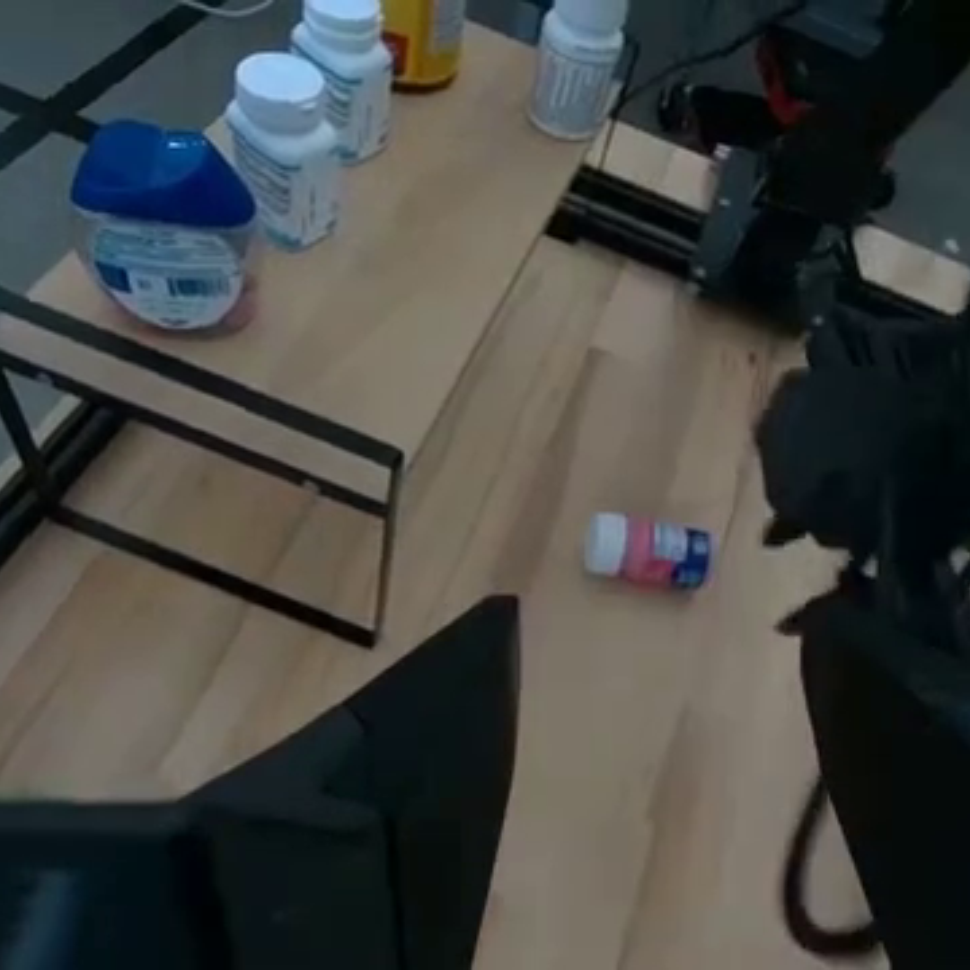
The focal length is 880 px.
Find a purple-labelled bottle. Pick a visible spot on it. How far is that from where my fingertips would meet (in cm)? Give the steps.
Where the fingertips would meet: pixel (676, 646), depth ≈ 11.0 cm
Purple-labelled bottle: pixel (648, 551), depth ≈ 55.1 cm
Ahead = object depth - fingertip depth = 55.1 - 11.0 = 44.1 cm
Right of the fingertips ≈ 2.3 cm
Down from the fingertips ≈ 1.7 cm
Total distance = sqrt(ahead^2 + right^2 + down^2) = sqrt(44.1^2 + 2.3^2 + 1.7^2) = 44.2 cm
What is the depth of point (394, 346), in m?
0.438
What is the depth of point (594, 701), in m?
0.520
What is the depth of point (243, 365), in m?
0.409
